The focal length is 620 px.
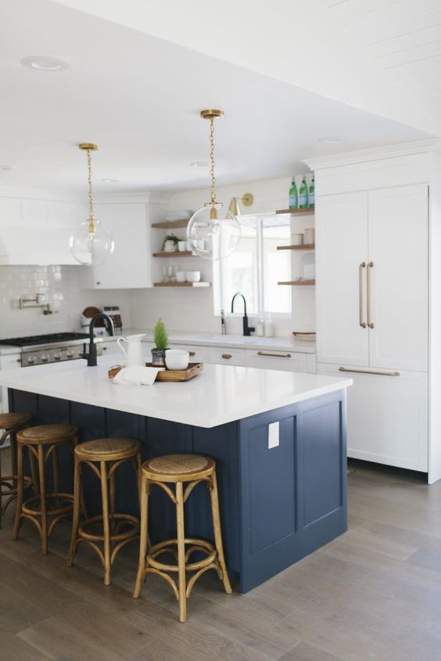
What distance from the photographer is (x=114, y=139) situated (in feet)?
13.5

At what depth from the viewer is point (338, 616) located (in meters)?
2.82

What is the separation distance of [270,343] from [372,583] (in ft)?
8.70

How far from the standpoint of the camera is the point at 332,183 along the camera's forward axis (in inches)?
191

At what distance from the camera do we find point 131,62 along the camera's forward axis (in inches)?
105

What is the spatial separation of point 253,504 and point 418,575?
3.10 feet

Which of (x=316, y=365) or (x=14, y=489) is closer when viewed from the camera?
(x=14, y=489)

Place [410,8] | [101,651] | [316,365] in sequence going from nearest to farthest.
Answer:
[101,651] → [410,8] → [316,365]

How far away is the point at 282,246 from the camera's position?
19.5 ft

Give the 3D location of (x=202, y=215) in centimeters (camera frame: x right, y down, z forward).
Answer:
(-10, -65, 353)

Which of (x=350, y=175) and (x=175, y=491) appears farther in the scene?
(x=350, y=175)

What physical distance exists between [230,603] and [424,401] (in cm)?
223

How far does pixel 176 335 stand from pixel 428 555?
3713 millimetres

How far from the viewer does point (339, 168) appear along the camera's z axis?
4785 millimetres

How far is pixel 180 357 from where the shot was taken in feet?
12.5

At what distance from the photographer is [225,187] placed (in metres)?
6.40

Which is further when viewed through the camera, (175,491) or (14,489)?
(14,489)

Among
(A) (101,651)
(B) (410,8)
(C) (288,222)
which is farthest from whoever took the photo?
(C) (288,222)

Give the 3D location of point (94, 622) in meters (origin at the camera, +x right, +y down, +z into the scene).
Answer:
(-0.57, 1.32, 2.83)

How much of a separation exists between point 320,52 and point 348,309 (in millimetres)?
2150

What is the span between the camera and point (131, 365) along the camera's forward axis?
3924 mm

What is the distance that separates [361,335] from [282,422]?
69.9 inches

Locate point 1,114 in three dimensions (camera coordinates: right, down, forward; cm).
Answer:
(-122, -120, 347)
